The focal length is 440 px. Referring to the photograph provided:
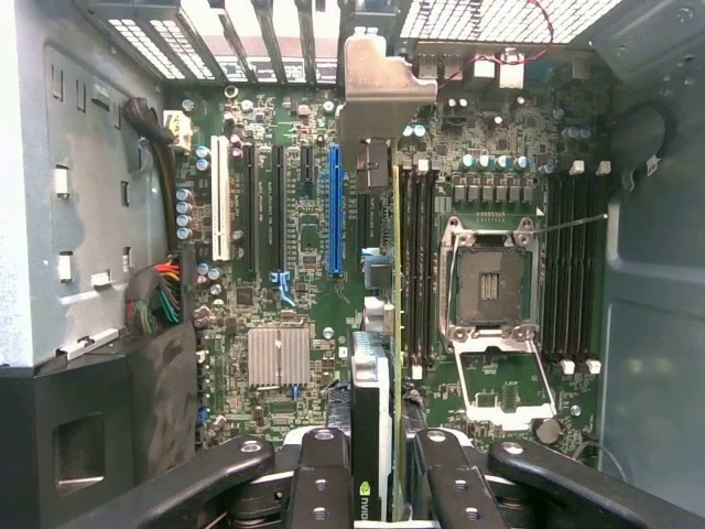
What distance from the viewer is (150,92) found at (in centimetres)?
28.3

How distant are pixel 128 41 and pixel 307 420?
0.893 ft

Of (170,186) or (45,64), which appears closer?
(45,64)

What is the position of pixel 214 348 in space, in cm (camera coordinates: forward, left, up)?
(32.0, 10.2, -5.9)

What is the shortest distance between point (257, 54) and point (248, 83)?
0.165 feet

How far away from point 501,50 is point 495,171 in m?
0.08

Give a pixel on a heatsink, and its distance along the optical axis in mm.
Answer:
[279,356], 319 mm

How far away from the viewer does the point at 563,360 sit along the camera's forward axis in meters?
0.32

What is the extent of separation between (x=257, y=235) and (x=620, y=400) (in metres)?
0.29

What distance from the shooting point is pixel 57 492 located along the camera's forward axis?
0.598 feet

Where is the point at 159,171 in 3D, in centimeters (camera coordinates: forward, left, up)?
(29.9, 13.3, 6.8)

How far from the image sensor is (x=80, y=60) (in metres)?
0.21

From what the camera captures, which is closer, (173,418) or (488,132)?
(173,418)

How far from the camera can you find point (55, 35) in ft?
0.62

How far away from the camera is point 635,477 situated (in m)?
0.30

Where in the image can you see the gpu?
[372,407]

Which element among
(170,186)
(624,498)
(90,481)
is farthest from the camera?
(170,186)

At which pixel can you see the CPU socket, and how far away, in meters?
(490, 291), 0.327 meters

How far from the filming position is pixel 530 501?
94 mm

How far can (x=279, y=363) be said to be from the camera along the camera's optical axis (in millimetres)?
319
